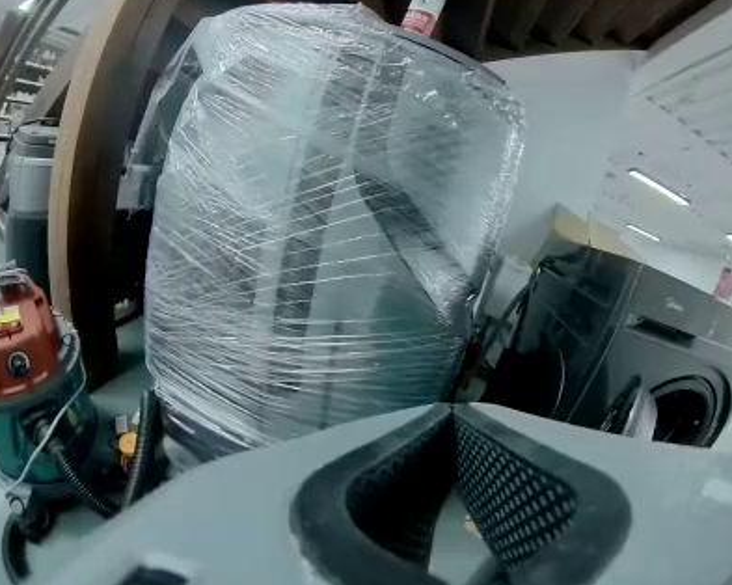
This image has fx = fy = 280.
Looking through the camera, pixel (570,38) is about 104.8 centimetres away.
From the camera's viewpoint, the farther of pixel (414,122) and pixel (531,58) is pixel (531,58).
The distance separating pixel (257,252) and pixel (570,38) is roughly 218.2 centimetres.
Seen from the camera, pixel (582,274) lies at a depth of 54.6 centimetres.
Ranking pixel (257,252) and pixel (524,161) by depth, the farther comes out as pixel (524,161).
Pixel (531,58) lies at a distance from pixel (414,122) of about 176.0 centimetres.
